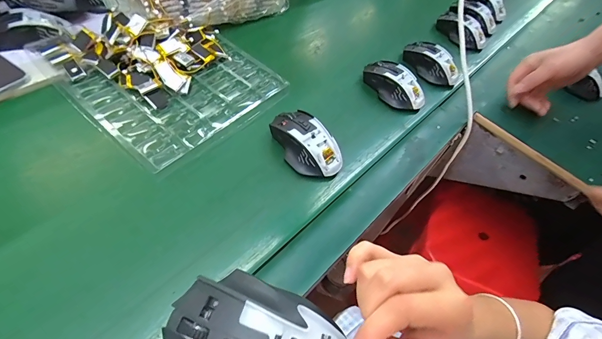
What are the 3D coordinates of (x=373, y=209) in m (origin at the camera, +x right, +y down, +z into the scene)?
(0.097, 0.053, 0.429)

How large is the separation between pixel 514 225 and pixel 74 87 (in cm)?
92.2

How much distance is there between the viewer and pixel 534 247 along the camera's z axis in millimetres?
758

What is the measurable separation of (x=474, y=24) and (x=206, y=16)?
0.545 metres

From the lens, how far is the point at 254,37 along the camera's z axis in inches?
30.24

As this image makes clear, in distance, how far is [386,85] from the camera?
1.747 ft

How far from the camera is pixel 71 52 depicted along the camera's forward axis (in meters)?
0.478

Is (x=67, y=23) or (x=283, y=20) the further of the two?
(x=283, y=20)

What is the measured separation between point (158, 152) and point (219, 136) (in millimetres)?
85

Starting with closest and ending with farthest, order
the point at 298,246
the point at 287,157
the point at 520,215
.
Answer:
the point at 298,246 < the point at 287,157 < the point at 520,215

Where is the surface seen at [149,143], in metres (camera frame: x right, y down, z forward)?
(-0.197, -0.033, 0.424)

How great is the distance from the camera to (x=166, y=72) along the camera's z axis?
479mm

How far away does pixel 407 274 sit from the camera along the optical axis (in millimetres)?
196

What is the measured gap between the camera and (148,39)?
1.589ft

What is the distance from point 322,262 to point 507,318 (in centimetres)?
19.5

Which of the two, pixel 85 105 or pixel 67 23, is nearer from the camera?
pixel 85 105

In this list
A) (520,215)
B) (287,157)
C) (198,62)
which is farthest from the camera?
(520,215)

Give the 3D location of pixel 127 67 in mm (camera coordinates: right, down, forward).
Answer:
(-259, -152, 488)

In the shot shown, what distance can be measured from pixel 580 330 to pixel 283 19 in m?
0.747

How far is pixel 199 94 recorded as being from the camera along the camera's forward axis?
49.0 cm

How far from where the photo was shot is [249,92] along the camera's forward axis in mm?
497

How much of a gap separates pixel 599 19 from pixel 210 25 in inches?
38.63
